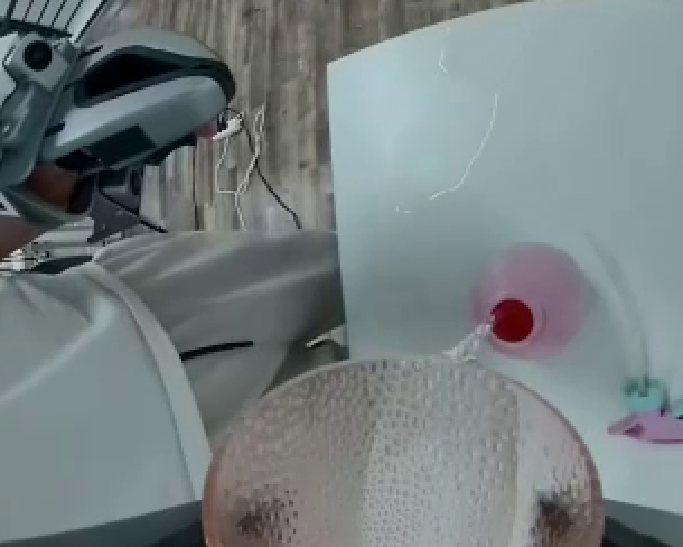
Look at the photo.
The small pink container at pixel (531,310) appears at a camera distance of 13.6 cm.
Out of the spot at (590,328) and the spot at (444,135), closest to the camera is the spot at (590,328).
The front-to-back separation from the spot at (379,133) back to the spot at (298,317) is 9.3 cm.
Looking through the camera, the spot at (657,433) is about 18.1 cm away.
